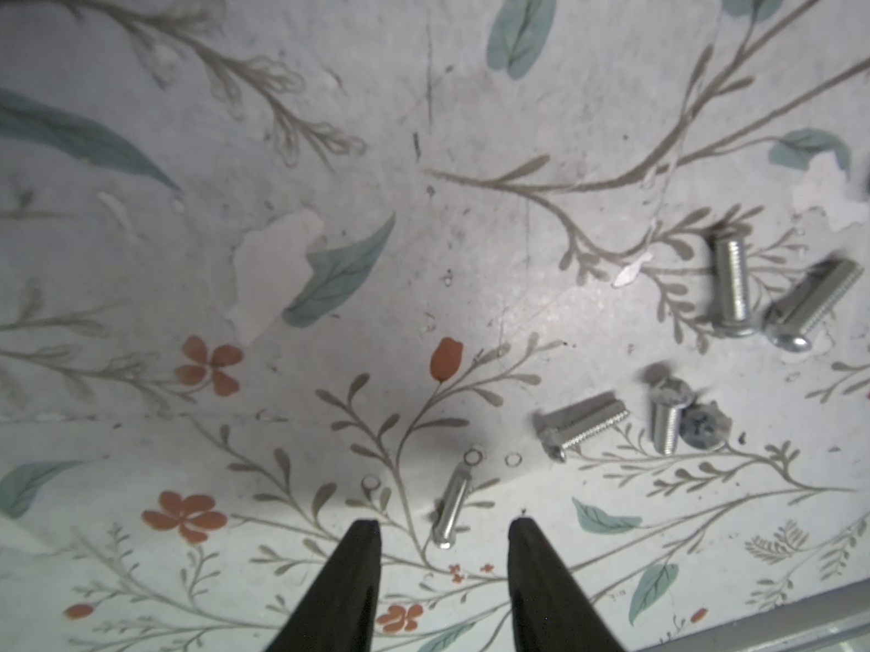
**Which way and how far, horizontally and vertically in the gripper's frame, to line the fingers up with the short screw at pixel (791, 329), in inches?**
3.3in right; 1.8in up

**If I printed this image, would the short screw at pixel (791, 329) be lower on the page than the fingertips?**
no

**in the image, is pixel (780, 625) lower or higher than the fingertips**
lower

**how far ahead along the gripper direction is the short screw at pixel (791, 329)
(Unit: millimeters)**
21mm

